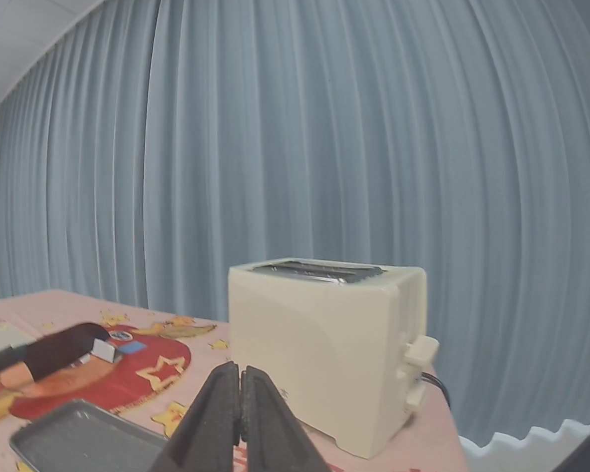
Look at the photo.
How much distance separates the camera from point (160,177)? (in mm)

1105

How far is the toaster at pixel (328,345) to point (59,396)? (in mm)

341

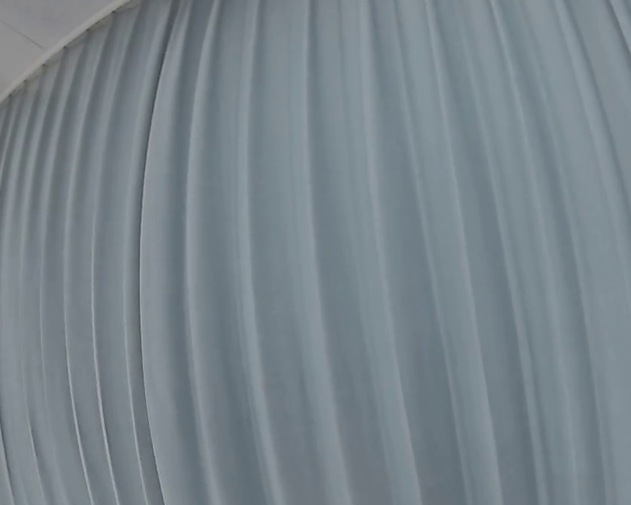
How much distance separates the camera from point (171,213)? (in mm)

1343

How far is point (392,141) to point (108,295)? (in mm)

1076

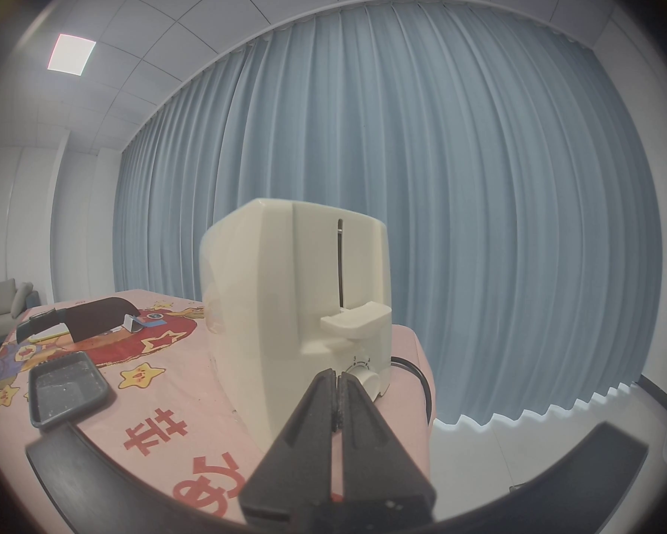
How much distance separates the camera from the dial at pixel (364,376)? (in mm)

117

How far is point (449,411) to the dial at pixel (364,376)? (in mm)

1116

